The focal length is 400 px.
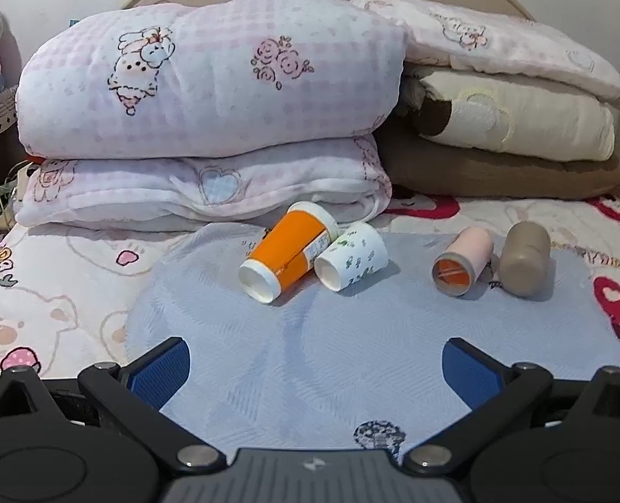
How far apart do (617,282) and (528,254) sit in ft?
0.958

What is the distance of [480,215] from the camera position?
722mm

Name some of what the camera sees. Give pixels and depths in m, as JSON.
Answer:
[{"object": "small white patterned cup", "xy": [352, 264], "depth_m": 0.502}, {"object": "pink cup", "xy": [461, 264], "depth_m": 0.489}, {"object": "grey-blue mat", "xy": [307, 362], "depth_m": 0.428}, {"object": "orange cup", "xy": [289, 253], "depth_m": 0.495}, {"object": "tan cup", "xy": [525, 258], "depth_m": 0.484}]

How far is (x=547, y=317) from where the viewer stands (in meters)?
0.481

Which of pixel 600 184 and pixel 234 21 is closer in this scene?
pixel 234 21

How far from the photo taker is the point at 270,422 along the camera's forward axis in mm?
364

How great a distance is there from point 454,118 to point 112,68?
57.4 centimetres

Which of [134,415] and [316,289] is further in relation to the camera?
[316,289]

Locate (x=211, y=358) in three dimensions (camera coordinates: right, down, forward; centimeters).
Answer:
(-11.1, 12.1, 42.5)

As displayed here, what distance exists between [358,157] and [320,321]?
28.3 centimetres

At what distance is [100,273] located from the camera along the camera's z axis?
544 mm

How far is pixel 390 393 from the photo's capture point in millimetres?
396

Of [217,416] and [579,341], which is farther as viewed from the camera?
[579,341]

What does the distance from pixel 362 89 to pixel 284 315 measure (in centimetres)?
33.5

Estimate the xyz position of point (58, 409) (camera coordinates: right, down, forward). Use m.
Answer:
(-0.055, 0.035, 0.069)

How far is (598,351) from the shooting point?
0.424 metres

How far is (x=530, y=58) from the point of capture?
2.021 ft

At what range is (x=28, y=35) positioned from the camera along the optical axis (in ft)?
3.050
